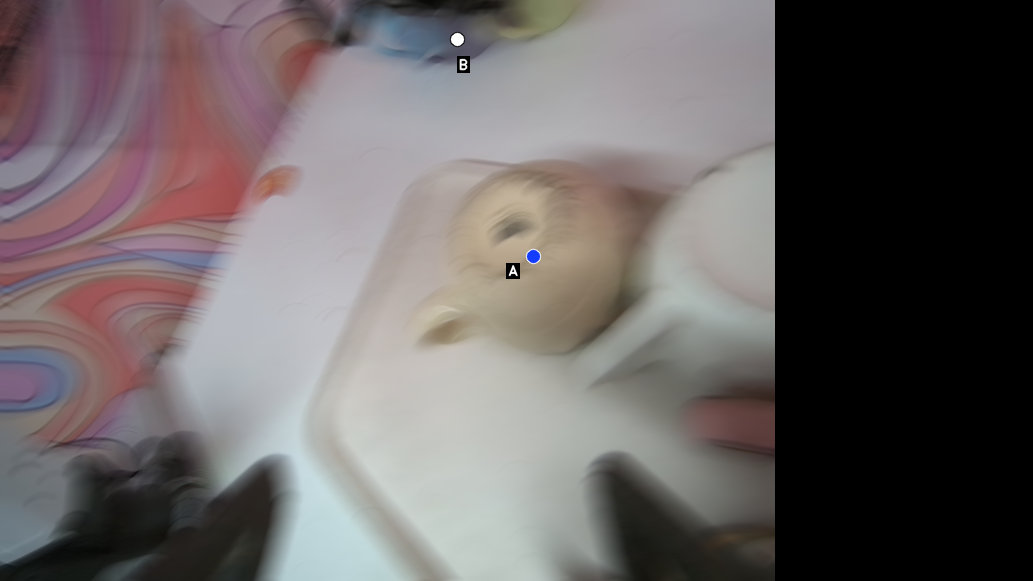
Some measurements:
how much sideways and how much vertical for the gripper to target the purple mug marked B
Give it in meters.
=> 0.027 m right and 0.144 m up, roughly.
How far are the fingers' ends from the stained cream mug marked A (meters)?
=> I estimate 0.091 m.
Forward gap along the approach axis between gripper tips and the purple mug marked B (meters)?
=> Estimated 0.329 m.
